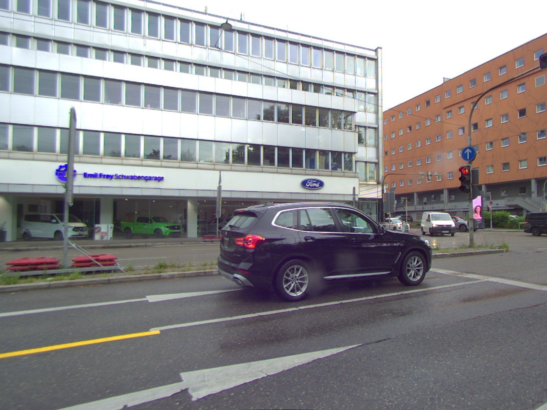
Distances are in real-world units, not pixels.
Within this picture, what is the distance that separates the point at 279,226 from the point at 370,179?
30.5 metres

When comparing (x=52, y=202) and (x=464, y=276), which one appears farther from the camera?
(x=52, y=202)

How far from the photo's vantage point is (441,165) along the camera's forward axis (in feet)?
221

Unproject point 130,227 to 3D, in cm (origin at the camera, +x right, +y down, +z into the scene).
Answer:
(-1116, 168, 2660)

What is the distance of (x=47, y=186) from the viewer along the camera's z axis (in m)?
21.8

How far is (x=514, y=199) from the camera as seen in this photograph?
50670 millimetres

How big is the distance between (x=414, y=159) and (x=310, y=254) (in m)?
76.1

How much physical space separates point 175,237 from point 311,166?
40.8 feet

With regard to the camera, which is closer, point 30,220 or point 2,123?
point 2,123

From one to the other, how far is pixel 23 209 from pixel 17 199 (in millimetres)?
881

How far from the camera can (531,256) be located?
11.0 m

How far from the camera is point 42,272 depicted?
7.14 m

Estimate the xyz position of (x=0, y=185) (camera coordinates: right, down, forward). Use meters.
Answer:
(-16.51, -1.15, 20.99)

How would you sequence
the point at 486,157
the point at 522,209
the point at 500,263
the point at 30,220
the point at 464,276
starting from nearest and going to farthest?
the point at 464,276 < the point at 500,263 < the point at 30,220 < the point at 522,209 < the point at 486,157

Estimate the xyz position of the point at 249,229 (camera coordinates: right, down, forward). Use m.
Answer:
(-0.40, 0.38, 5.50)

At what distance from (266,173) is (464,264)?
18.8 metres

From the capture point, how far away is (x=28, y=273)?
7.26 meters

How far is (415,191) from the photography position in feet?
256

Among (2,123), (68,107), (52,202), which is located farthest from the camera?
(52,202)

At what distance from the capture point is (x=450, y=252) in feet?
39.1

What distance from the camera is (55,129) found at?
2227 cm

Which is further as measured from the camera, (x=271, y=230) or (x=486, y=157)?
(x=486, y=157)

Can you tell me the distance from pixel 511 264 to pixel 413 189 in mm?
69922
